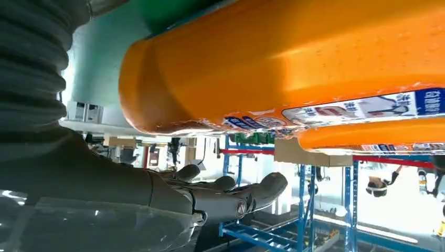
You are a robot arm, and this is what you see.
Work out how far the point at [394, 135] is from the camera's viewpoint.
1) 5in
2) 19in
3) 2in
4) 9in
4)
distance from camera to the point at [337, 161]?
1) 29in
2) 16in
1)
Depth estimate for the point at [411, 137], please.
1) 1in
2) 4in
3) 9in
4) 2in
3)
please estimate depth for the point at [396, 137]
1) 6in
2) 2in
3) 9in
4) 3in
3)
